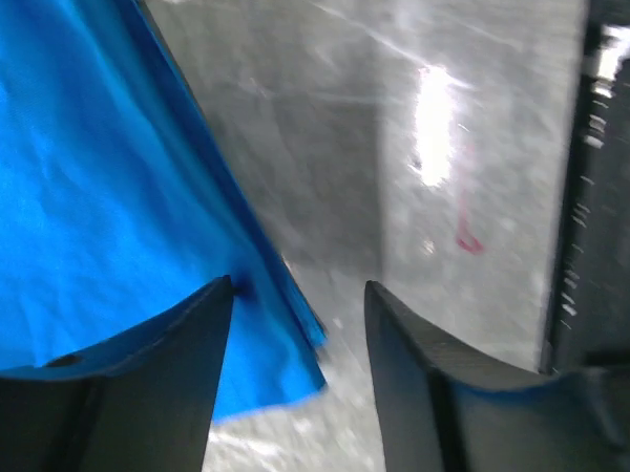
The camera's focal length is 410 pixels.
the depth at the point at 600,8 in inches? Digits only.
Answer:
4.6
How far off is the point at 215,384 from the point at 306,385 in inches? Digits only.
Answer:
2.1
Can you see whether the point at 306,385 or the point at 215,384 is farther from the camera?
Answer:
point at 306,385
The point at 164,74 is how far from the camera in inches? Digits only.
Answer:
5.0
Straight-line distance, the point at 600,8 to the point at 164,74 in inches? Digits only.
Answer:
5.1
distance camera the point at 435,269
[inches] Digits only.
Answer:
6.1
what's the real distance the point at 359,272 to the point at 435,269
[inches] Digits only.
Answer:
1.1
